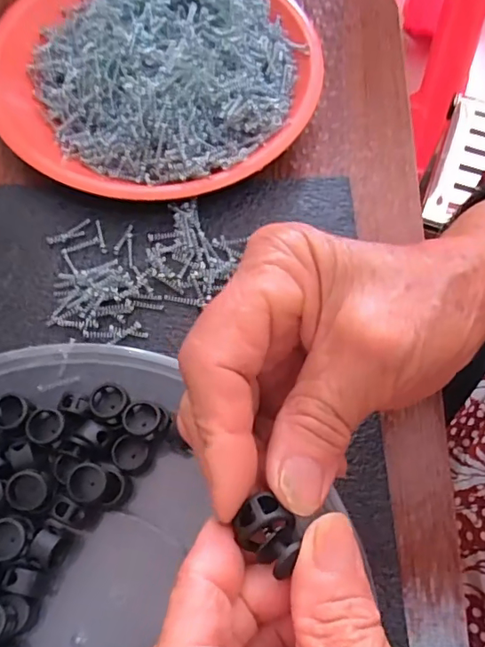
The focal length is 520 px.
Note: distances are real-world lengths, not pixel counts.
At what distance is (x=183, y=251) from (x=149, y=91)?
0.090m

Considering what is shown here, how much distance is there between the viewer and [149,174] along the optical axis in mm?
304

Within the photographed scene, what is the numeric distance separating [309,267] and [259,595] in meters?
0.096

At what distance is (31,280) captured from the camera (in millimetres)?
285

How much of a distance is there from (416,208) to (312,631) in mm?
257

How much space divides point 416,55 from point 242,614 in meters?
1.250

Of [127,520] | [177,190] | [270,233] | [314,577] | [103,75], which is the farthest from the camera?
[103,75]

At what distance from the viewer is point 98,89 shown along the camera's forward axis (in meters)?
0.323

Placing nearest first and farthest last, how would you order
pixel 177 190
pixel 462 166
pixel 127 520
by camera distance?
1. pixel 127 520
2. pixel 177 190
3. pixel 462 166

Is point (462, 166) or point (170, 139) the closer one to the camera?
point (170, 139)

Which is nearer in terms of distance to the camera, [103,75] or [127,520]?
[127,520]

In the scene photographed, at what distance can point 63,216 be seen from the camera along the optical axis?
305 millimetres

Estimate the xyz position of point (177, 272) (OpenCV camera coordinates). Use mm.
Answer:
(-34, -25, 284)

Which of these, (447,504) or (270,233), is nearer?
(270,233)

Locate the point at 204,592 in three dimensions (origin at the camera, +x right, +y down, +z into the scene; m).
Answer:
(-0.010, 0.069, 0.124)

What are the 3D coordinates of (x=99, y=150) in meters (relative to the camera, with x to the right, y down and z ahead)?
(-0.081, -0.096, 0.316)

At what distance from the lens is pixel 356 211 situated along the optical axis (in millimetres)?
311

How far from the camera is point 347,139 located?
1.139 ft

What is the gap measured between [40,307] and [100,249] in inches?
1.77

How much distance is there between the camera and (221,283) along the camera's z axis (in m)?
0.282

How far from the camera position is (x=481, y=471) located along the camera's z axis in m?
0.295

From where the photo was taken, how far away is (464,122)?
64.8cm

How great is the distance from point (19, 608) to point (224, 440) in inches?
5.21
